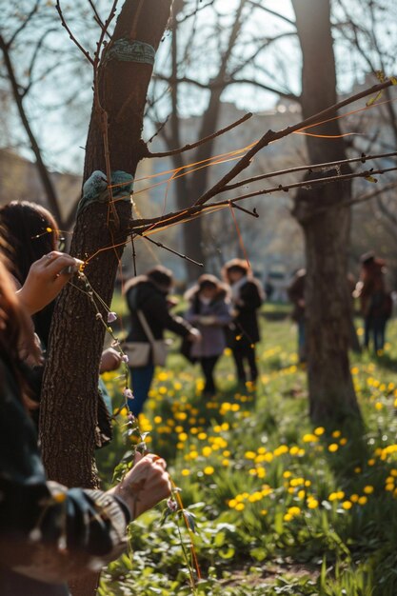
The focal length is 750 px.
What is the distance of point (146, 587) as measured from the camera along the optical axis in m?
3.46

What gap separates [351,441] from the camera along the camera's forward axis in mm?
5246

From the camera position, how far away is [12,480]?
1.27m

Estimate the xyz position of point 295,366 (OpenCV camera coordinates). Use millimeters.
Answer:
(1386, 971, 10641)

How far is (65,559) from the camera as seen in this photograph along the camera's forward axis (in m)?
1.37

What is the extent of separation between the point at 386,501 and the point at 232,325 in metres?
5.70

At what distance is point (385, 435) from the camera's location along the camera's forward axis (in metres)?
5.47

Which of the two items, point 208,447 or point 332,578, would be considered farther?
point 208,447

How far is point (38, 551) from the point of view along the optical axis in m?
1.33

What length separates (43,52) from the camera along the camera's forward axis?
8.98 meters

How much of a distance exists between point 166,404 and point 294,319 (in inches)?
169

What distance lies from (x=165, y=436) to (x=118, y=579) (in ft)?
8.97

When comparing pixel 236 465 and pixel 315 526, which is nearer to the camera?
pixel 315 526

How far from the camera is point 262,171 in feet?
73.6

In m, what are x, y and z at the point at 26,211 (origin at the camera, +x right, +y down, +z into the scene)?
(-0.59, -0.30, 2.57)

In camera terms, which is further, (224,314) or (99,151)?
(224,314)

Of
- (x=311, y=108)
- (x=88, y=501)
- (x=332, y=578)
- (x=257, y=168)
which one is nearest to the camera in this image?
(x=88, y=501)

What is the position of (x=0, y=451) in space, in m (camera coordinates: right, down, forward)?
(-0.34, 0.26, 1.27)

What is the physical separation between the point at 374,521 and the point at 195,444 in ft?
6.85

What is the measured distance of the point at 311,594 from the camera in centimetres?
331

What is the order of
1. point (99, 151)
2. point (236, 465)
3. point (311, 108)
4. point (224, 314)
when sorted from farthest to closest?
point (224, 314) > point (311, 108) > point (236, 465) > point (99, 151)

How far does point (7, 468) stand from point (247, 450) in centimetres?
447

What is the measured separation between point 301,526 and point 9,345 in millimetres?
2971
